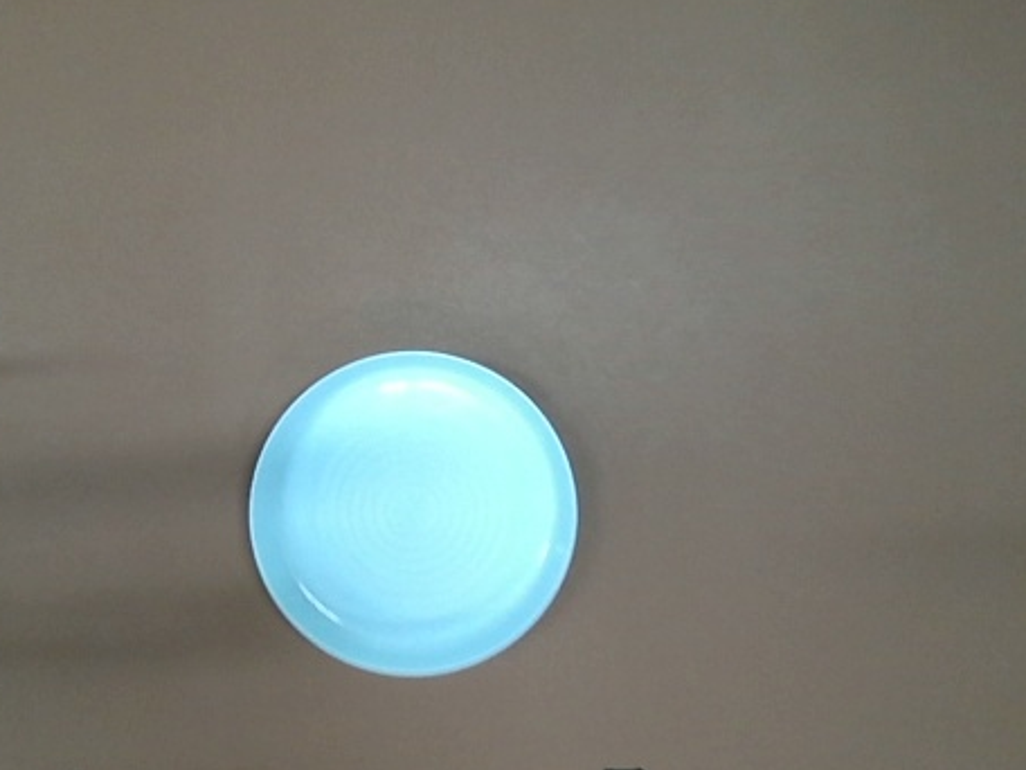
I'd like to know the width of the pale blue plate. Answer in cm. Answer: 18.3 centimeters.
